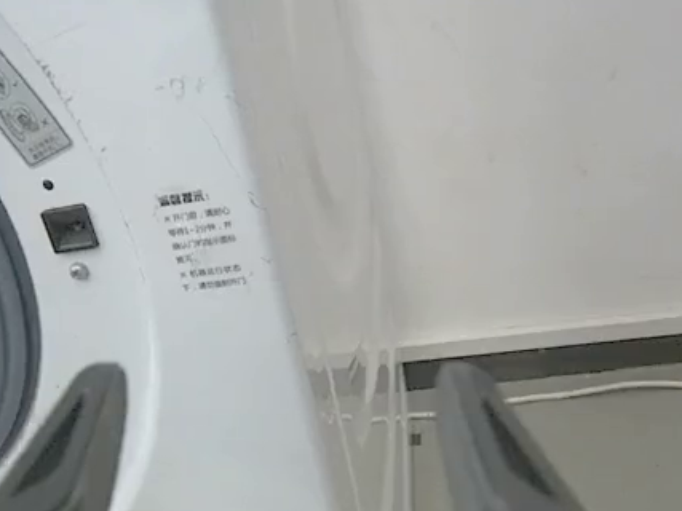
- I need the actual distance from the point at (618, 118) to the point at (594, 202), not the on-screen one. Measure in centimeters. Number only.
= 8.9
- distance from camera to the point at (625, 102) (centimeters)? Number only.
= 83.2
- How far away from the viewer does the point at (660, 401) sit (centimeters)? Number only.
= 90.4
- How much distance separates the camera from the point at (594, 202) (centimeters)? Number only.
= 87.6
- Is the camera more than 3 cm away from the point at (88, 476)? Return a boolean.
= True
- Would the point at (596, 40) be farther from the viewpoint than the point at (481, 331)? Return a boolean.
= False
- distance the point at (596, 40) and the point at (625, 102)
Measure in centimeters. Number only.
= 7.0
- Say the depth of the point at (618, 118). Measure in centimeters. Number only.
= 83.9
